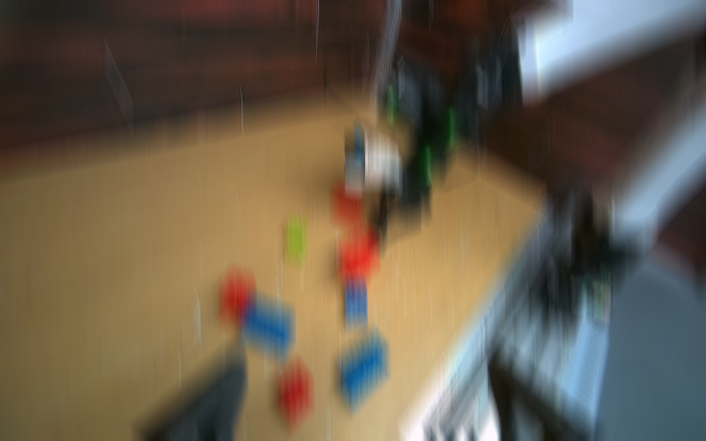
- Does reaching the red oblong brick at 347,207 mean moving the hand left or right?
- Hmm, left.
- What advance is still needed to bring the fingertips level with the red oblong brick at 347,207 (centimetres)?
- Roughly 37.3 cm ahead of the tips.
